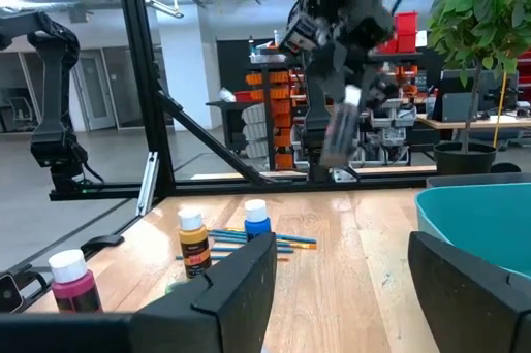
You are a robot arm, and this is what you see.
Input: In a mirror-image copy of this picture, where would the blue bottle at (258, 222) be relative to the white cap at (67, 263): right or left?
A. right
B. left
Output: B
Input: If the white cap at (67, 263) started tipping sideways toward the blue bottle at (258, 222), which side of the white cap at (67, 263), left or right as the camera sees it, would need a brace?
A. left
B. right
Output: B
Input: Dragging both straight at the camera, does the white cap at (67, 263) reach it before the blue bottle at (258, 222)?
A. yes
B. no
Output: A
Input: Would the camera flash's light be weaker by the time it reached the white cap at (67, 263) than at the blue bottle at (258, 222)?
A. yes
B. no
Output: B
